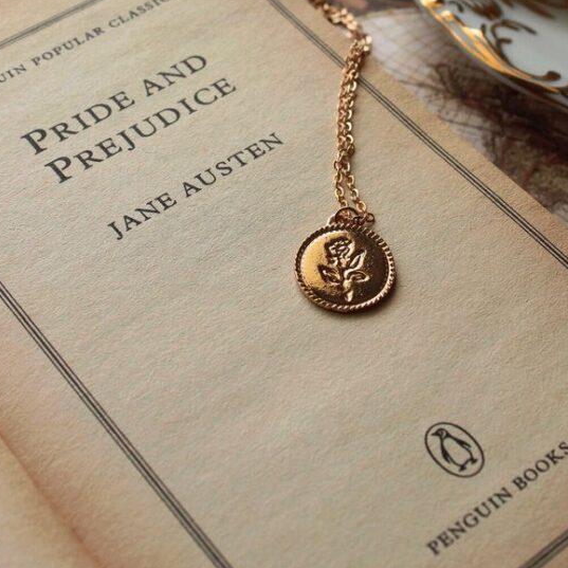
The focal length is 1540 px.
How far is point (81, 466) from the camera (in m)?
0.284
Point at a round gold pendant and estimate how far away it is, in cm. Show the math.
Pixel: (345, 269)
Endpoints: (296, 262), (395, 275)
Apparent size = sqrt((395 - 296)^2 + (275 - 262)^2) = 100 px
Real size ≈ 2.0 cm
Distance from the camera = focal length * real size / apparent size = 1540 * 2.0 / 100 = 30.8 cm
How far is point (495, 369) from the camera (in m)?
0.296
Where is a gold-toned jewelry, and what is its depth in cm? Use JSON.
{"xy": [347, 234], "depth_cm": 31.4}
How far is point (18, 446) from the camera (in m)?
0.285
